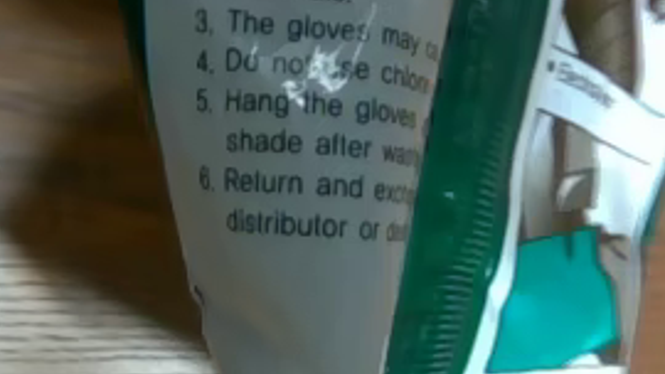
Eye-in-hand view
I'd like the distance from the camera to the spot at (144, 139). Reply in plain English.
The range from the camera to the spot at (144, 139) is 17.8 cm.

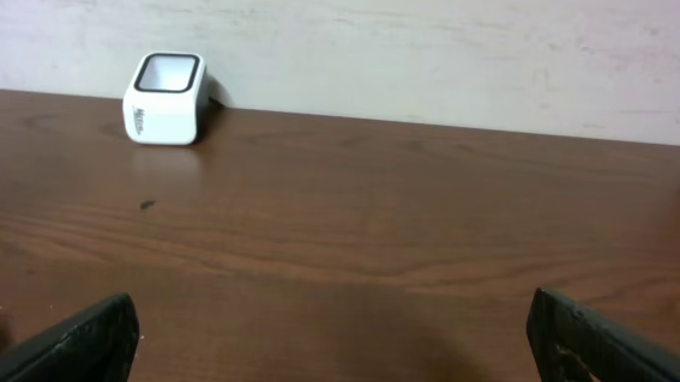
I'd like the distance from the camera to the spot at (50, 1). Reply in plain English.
The range from the camera to the spot at (50, 1) is 52.2 cm.

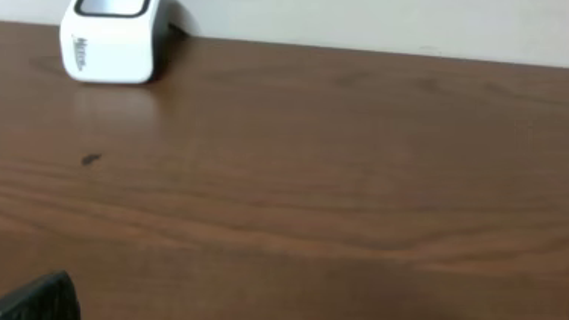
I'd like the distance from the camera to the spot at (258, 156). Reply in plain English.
The range from the camera to the spot at (258, 156) is 40.5 cm.

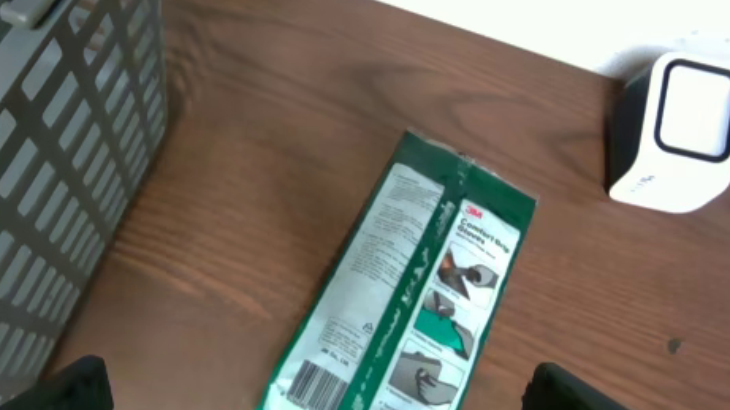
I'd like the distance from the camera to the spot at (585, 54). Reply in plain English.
The range from the camera to the spot at (585, 54) is 54.6 cm.

